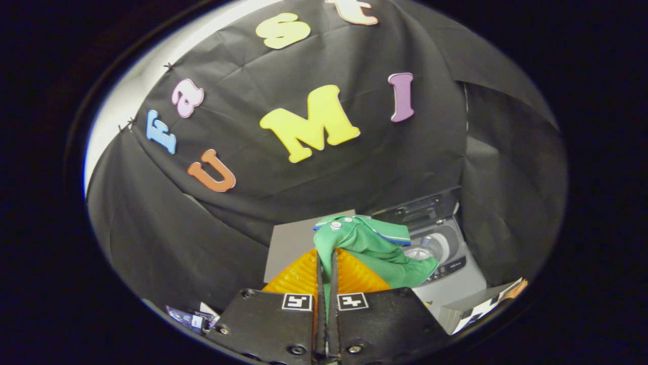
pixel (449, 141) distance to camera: 0.671 metres
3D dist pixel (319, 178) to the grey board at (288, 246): 0.437 metres
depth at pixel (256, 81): 0.424 metres
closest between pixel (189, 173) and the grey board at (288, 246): the grey board at (288, 246)
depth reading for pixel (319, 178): 0.861 metres
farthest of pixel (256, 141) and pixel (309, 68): pixel (256, 141)
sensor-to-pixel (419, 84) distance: 0.468 metres
